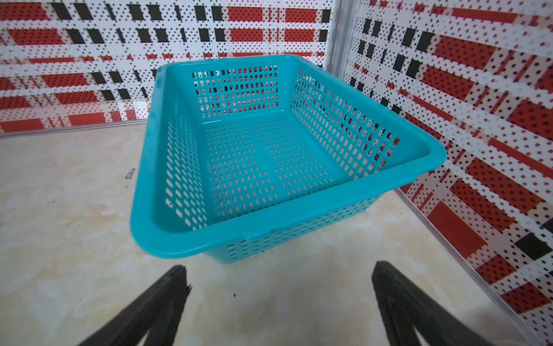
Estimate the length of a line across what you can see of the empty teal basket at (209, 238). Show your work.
Actual size ≈ 27.1 cm
Edges: (139, 166), (444, 147)
Size in the image = sqrt((444 - 139)^2 + (166 - 147)^2) = 306 px
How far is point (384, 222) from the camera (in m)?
0.254
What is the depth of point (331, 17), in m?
0.427
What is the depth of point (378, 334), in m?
0.170
